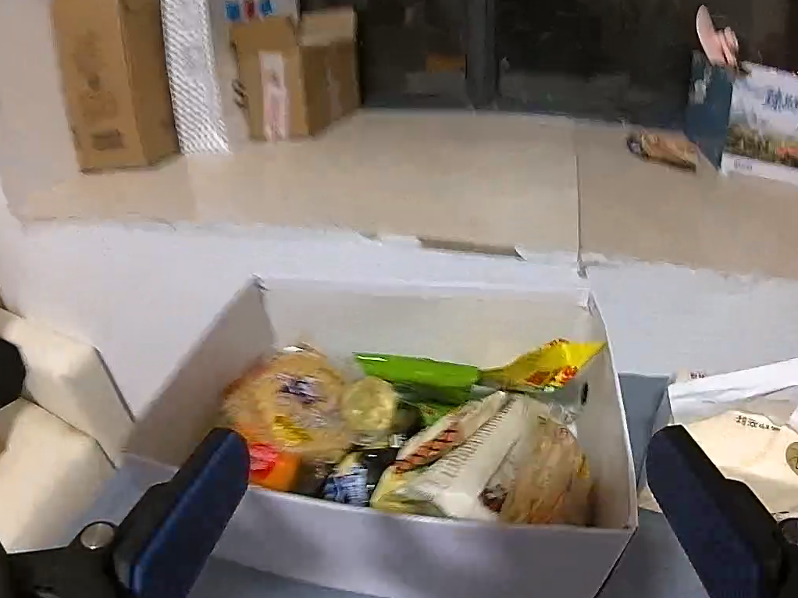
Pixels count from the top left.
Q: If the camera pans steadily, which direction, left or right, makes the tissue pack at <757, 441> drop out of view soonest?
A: left
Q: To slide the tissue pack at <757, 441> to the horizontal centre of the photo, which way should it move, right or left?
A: left
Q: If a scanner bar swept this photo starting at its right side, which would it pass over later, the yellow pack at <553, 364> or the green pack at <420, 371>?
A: the green pack
